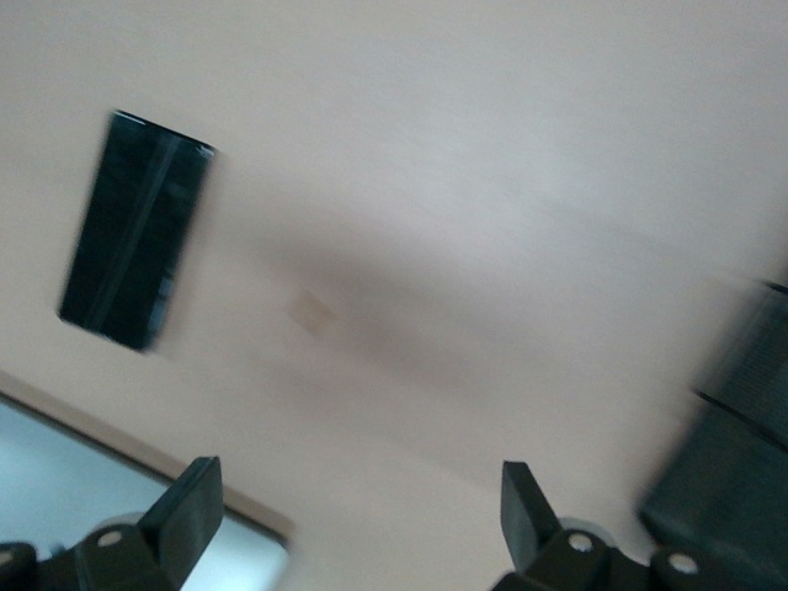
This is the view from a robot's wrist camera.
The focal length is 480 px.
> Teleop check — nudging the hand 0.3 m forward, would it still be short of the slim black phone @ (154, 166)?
no
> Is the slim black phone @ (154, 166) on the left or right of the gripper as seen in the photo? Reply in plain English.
I'm going with left.
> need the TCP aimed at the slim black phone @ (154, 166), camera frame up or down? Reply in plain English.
Up, in the image.
